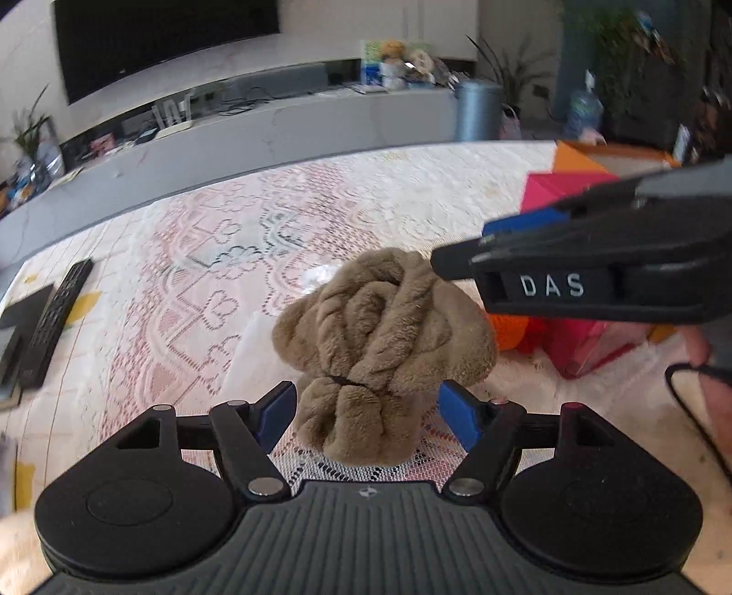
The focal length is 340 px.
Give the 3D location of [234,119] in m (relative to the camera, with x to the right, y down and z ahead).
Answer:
(-0.626, -0.880, 1.339)

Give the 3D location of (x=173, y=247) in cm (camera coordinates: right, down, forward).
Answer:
(-24.7, -7.5, 37.8)

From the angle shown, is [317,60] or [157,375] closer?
[157,375]

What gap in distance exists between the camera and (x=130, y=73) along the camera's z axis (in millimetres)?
1064

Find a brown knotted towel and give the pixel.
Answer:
(384, 347)

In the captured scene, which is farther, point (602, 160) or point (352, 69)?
point (352, 69)

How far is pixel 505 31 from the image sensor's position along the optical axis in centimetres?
150.4

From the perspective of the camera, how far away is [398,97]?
4.920 ft

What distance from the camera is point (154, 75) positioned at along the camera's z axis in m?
1.187

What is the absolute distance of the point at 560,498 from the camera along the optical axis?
0.051 meters

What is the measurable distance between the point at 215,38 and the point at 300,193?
4.794 feet

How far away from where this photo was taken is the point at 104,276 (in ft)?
1.147

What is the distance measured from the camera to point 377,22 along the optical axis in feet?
4.483

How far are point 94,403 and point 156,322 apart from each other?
104 mm

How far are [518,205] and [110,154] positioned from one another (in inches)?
73.80

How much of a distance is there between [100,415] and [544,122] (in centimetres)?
282.2

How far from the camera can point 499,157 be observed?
1.804ft

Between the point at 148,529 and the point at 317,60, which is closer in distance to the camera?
the point at 148,529

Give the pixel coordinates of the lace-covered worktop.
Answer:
(192, 293)
